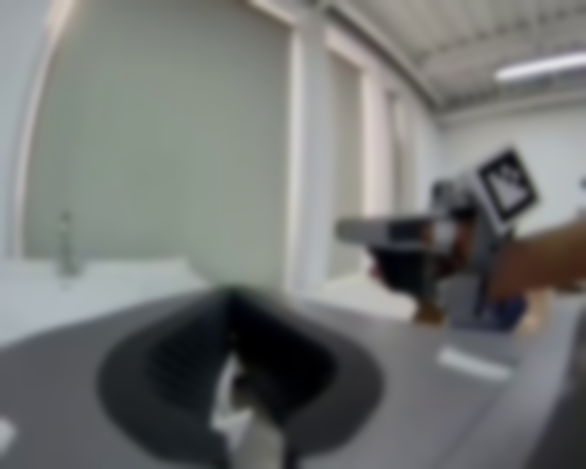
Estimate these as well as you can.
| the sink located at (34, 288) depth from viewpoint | 0.49 metres |
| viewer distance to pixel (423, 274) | 0.27 metres |
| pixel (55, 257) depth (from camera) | 0.69 metres |
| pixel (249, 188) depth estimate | 1.35 metres |
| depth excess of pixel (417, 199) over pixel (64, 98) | 2.30 metres |
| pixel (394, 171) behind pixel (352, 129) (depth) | 0.70 metres |
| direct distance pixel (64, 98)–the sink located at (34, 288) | 0.81 metres |
